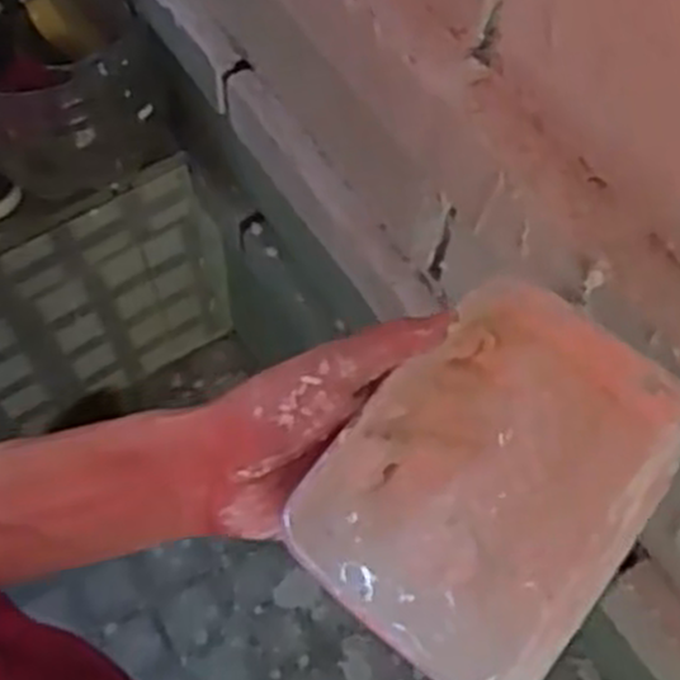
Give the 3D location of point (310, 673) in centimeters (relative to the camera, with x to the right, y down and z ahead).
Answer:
(-4.4, 48.9, 149.1)

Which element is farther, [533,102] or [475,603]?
[533,102]

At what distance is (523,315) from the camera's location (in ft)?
1.475

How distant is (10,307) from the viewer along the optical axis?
1.267m

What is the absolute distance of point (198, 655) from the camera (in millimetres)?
1493

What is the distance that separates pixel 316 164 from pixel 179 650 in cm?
86.1

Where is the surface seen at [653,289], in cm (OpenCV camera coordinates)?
(18.1, -2.9, 55.9)

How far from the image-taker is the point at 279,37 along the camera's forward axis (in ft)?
3.142

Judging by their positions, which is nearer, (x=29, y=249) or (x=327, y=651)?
(x=29, y=249)

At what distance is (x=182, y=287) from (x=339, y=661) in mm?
614

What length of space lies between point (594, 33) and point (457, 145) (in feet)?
0.438

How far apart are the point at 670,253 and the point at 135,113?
72.4 cm

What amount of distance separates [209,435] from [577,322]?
0.571ft

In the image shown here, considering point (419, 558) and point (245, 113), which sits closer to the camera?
point (419, 558)

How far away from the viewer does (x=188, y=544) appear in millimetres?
1530

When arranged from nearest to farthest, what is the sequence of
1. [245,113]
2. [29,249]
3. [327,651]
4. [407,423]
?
[407,423] < [245,113] < [29,249] < [327,651]

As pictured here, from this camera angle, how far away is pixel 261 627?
4.972 ft

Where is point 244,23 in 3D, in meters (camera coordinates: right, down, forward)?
(-0.098, -0.324, 0.976)

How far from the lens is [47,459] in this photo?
40.8cm

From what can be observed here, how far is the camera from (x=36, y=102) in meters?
1.018

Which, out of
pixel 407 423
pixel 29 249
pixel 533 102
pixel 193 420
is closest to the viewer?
pixel 193 420

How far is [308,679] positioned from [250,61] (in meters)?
0.934

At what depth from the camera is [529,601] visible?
0.401 meters
